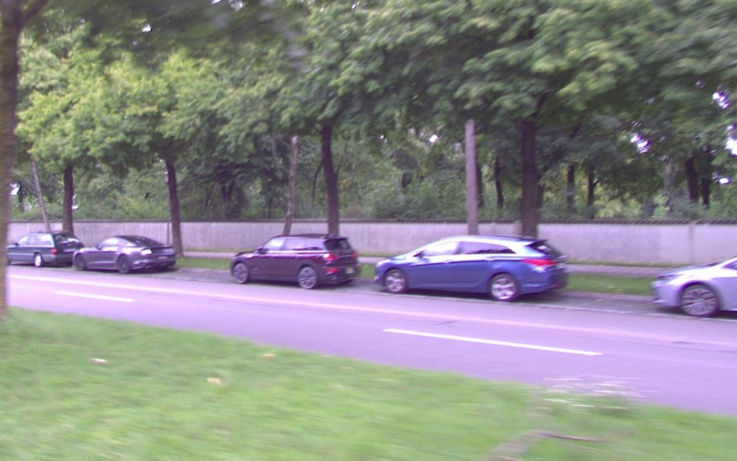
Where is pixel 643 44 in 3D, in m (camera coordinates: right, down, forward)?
(5.52, -3.70, 14.91)

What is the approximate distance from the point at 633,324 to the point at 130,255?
54.9ft

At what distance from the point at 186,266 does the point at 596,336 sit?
18.5m

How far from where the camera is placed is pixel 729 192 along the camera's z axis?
64.6 metres

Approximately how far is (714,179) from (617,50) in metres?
36.8

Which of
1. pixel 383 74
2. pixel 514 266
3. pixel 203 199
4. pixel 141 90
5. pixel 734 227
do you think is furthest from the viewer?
pixel 203 199

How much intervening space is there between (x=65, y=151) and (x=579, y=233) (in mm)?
21186

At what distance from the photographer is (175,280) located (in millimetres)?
22075

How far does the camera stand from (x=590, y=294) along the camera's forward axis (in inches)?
671

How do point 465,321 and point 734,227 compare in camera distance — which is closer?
point 465,321

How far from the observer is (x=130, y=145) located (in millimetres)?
23895

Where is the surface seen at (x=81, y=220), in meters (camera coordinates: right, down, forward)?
(-21.86, -0.69, 49.36)

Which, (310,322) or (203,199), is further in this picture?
(203,199)

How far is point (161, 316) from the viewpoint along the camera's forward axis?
458 inches

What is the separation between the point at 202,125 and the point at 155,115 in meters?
3.60

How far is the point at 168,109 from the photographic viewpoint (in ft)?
82.0

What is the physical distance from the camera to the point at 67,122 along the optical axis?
26139mm

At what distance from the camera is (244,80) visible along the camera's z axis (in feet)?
75.0

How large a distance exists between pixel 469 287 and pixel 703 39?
6.81 m

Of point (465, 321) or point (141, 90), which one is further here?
point (141, 90)

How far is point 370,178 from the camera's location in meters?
44.7

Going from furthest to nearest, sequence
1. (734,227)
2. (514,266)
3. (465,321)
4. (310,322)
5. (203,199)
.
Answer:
1. (203,199)
2. (734,227)
3. (514,266)
4. (465,321)
5. (310,322)

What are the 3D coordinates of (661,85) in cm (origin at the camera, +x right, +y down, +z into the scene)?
(619, -305, 1576)
